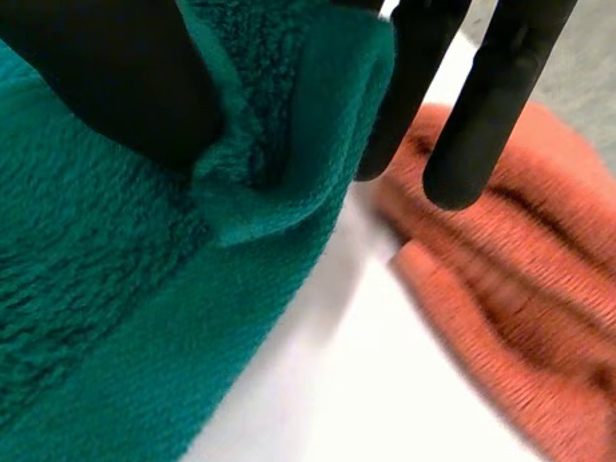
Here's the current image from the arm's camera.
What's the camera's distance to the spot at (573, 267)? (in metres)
0.181
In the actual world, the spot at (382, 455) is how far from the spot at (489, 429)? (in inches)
2.2
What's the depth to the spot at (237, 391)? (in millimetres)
149
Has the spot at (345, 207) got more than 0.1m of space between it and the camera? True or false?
true
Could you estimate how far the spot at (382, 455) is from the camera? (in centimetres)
16.7
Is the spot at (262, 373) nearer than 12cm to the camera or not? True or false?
false
